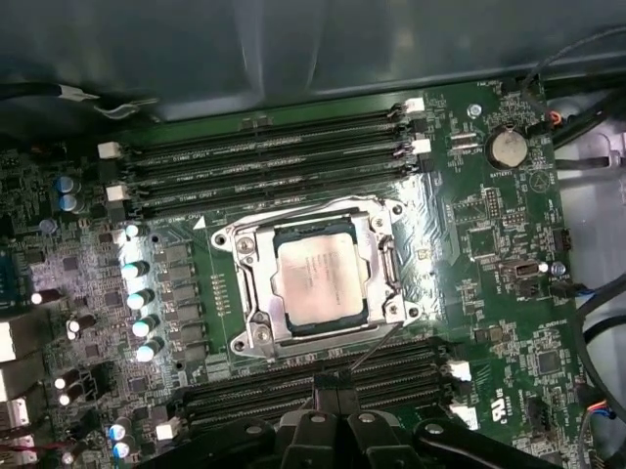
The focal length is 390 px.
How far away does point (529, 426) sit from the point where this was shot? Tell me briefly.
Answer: It's roughly 21.9 centimetres from the lens.
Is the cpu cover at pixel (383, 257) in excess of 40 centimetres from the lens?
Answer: no
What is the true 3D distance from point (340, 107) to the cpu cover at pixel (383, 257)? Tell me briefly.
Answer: Approximately 8.1 centimetres.
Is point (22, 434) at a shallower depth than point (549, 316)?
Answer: yes
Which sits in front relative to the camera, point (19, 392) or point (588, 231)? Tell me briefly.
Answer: It's point (19, 392).
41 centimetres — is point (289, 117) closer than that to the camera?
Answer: yes
